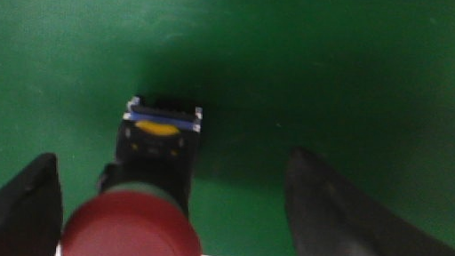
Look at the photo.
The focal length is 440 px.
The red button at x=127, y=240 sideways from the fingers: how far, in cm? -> 1.4 cm left
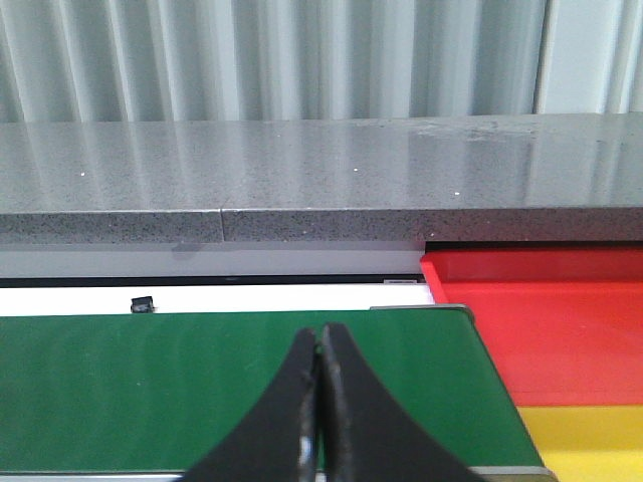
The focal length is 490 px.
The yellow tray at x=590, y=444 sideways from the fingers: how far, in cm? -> 17.4 cm right
